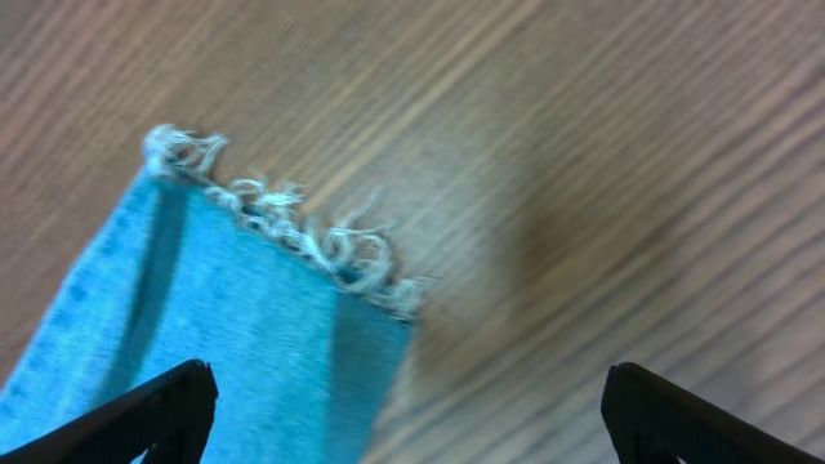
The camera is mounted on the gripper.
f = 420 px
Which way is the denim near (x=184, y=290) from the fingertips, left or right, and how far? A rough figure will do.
Left 10 centimeters.
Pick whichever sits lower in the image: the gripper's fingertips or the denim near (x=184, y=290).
The gripper's fingertips.
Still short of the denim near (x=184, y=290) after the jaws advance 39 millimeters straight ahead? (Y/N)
Y.
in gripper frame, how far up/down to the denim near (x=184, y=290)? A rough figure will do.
Down 3 centimeters.
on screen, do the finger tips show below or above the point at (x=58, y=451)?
Above.
